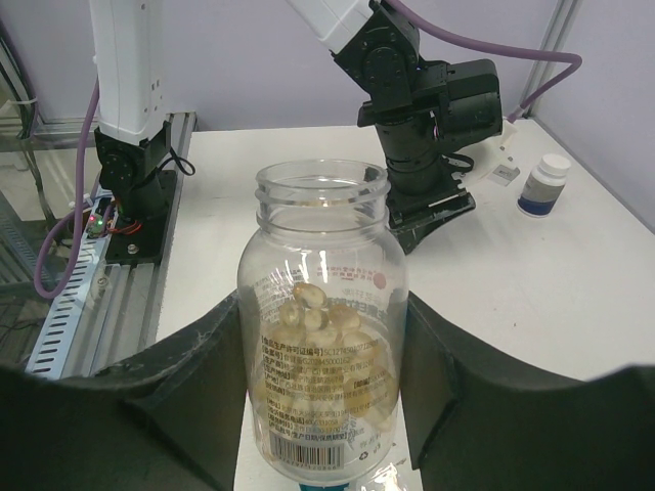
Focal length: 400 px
Question: Tell me the distance between the camera and the spot at pixel x=309, y=251. [inches]
Answer: Around 4.1 inches

Question: So how far away from us is the capped bottle at x=540, y=185 in this picture (inches)?
Answer: Around 22.6 inches

Question: How far away does the spot at pixel x=562, y=239 sit from the point where this was shot (inches)?
Answer: Around 22.6 inches

Question: how much further back is the spot at pixel x=179, y=51 compared to the spot at pixel x=121, y=331
[inches]
Answer: Around 10.7 inches

Question: How far does the capped bottle at x=540, y=185 sit from the spot at pixel x=121, y=331 (inches)?
Answer: Around 23.1 inches

Question: Depth of the spot at pixel x=215, y=322 from the viewer (inches)?
Answer: Around 4.1 inches

Question: How much distance lies between the spot at pixel x=179, y=51 and the spot at pixel x=309, y=251, point to point (inches)?
Answer: Around 29.9 inches

